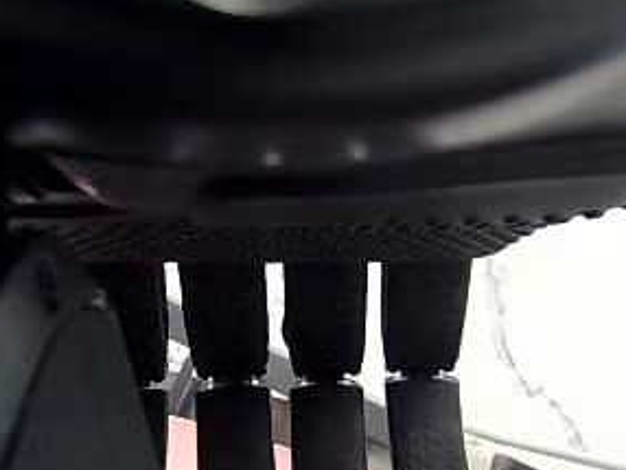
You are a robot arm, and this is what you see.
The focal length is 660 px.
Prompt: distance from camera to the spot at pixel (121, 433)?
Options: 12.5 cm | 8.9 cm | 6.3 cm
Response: 6.3 cm

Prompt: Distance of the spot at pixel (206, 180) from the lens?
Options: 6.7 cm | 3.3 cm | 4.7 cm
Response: 6.7 cm

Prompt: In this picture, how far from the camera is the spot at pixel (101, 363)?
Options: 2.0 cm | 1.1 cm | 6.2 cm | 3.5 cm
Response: 6.2 cm

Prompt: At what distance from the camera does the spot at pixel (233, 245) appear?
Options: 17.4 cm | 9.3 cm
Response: 9.3 cm

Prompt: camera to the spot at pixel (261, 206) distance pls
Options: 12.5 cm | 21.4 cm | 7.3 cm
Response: 7.3 cm

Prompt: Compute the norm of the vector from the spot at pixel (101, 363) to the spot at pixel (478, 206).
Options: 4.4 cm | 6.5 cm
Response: 4.4 cm

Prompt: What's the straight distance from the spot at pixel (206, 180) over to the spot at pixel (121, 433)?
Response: 2.6 cm

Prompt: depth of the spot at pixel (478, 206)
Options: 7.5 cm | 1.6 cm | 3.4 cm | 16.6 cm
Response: 7.5 cm

